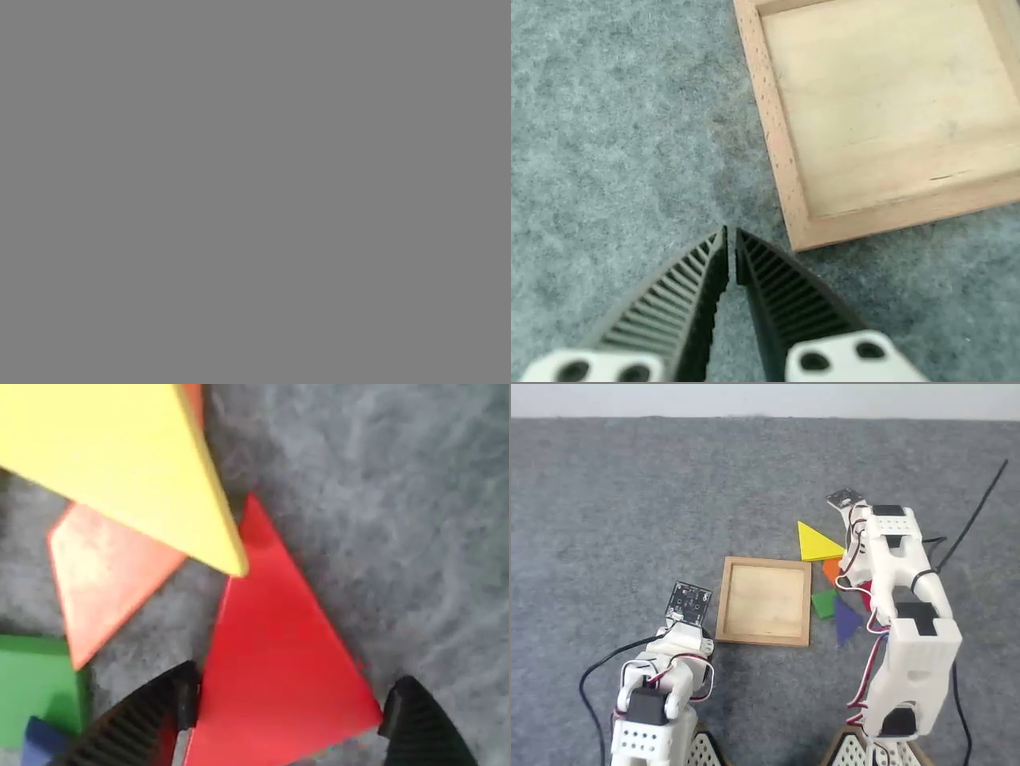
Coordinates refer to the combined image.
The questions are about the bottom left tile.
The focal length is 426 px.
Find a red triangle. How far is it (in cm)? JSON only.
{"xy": [284, 657], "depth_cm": 10.7}
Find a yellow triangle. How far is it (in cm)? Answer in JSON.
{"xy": [101, 460], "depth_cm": 7.7}
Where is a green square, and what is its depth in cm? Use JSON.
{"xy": [1, 684], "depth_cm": 11.4}
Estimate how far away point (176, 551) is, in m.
0.091
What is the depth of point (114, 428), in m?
0.074
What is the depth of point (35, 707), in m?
0.117
